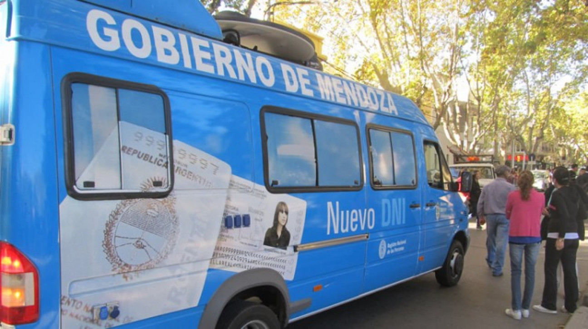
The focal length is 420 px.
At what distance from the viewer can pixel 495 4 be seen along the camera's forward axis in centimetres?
1477

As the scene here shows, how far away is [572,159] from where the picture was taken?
214 feet

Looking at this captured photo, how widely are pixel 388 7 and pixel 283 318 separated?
13155 millimetres

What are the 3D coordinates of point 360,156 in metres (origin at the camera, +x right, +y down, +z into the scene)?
(0.68, -0.08, 4.35)

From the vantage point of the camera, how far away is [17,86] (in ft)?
6.88

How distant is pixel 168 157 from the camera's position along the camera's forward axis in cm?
268

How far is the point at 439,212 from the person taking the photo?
572 centimetres

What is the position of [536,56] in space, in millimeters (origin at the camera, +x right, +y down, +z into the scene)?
(12690, -5649, 22078)

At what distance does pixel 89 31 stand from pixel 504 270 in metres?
7.60

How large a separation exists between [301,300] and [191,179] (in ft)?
5.08

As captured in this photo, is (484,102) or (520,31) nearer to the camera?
(520,31)

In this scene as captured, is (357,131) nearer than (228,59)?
No

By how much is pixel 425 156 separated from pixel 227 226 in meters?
3.47

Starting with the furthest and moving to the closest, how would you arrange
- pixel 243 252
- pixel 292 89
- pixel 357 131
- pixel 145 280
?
1. pixel 357 131
2. pixel 292 89
3. pixel 243 252
4. pixel 145 280

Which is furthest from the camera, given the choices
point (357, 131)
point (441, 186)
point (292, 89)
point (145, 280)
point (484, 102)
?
point (484, 102)

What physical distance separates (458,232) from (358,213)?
2.87 meters

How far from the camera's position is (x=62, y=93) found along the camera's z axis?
7.34ft

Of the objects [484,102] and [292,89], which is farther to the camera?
[484,102]

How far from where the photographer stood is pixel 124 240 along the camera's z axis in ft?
7.97

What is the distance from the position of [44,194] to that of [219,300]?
1.34 meters

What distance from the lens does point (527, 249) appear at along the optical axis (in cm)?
497

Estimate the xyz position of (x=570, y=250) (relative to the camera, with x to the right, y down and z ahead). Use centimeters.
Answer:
(335, 104, 512)

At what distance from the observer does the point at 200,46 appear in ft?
9.86
